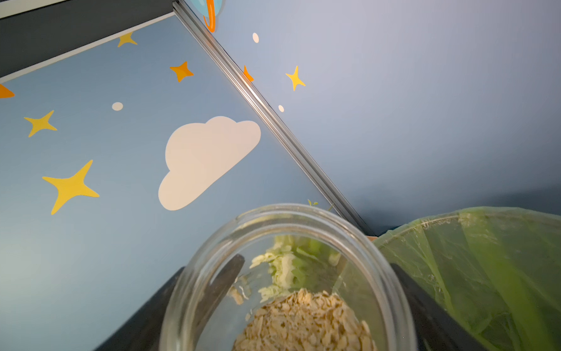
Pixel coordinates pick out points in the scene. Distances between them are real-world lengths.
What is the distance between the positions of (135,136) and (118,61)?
187 millimetres

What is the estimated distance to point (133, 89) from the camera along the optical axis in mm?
511

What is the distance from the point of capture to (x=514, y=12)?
0.211 meters

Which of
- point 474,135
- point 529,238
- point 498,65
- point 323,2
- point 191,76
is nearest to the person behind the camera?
point 529,238

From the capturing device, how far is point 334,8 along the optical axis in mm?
334

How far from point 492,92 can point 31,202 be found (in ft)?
2.589

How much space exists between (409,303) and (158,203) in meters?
0.530

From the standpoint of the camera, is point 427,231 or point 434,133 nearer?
point 427,231

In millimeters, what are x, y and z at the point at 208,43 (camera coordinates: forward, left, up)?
(585, 209, 355)

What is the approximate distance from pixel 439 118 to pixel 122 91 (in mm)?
670

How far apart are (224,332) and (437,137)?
1.336 ft

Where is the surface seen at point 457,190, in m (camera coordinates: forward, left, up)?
(0.387, -0.324, -0.024)

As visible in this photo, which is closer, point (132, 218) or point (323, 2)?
point (323, 2)

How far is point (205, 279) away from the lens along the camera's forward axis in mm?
82

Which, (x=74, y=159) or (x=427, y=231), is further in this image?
(x=74, y=159)

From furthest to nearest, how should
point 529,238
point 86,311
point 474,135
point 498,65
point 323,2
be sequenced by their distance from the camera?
point 86,311 → point 323,2 → point 474,135 → point 498,65 → point 529,238

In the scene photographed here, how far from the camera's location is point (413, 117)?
1.172ft

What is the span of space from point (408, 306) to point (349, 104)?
0.409 meters

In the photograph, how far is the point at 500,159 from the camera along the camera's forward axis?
30.8cm

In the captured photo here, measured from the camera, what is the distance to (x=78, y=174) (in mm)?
449

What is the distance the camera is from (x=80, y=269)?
429mm

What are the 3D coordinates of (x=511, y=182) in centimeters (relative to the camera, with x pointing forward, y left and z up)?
(31.8, -34.9, -1.0)

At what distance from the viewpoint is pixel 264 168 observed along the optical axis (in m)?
0.600
